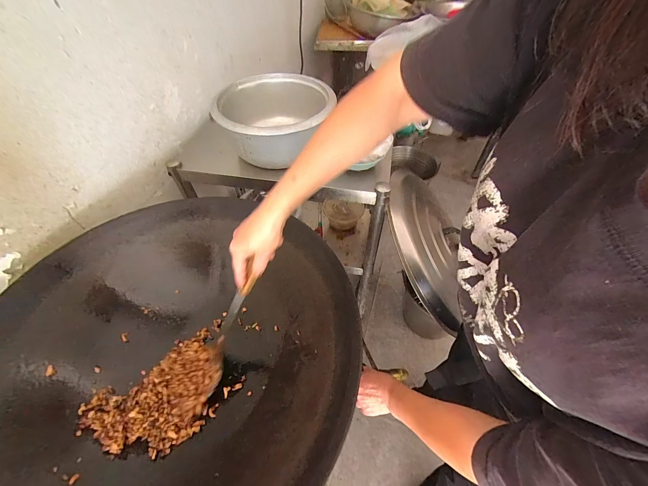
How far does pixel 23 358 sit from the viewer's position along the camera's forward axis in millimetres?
459

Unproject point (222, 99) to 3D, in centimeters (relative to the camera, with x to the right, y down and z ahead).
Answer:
(-26.0, -36.9, 72.5)

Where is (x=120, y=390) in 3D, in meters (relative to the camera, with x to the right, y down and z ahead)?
(-0.361, 0.262, 0.499)

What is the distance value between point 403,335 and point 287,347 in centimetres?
85.9

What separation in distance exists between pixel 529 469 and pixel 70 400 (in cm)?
62.9

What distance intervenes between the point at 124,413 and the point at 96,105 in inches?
24.22

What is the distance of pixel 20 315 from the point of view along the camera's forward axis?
47.6 centimetres

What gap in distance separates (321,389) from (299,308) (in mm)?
155

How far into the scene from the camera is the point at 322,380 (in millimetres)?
429

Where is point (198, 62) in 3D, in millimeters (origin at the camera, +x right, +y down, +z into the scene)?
(-391, -562, 877)

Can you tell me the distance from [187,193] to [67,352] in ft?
1.531

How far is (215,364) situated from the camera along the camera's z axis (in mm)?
519

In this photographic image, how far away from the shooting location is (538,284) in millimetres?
181

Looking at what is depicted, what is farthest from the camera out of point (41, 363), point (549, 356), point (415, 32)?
point (415, 32)

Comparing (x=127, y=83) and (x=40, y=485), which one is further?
(x=127, y=83)

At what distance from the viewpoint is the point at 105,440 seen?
434 mm

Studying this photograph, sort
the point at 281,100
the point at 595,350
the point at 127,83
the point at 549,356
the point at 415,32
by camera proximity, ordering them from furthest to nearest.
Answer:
the point at 415,32, the point at 281,100, the point at 127,83, the point at 549,356, the point at 595,350

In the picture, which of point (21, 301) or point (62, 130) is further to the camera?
point (62, 130)

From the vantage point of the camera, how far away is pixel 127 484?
400 millimetres

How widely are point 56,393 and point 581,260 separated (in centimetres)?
69.5

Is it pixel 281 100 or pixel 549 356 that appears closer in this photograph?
pixel 549 356

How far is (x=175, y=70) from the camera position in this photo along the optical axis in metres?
0.811

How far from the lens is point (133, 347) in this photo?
1.798 ft
